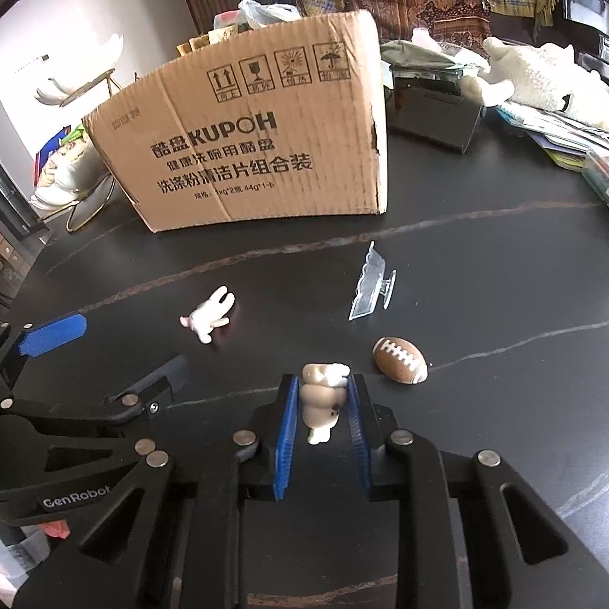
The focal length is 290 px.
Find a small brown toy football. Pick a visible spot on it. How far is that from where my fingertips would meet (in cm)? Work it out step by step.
Where the fingertips would meet: at (324, 384), depth ≈ 12.9 cm
Small brown toy football: at (398, 358), depth ≈ 13.5 cm
Forward = object depth - fingertip depth = 13.5 - 12.9 = 0.6 cm
Right of the fingertips ≈ 3.6 cm
Down from the fingertips ≈ -1.0 cm
Straight-line distance = sqrt(forward^2 + right^2 + down^2) = sqrt(0.6^2 + 3.6^2 + (-1.0)^2) = 3.8 cm
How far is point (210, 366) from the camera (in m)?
0.173
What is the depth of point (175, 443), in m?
0.148
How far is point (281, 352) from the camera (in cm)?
17.0
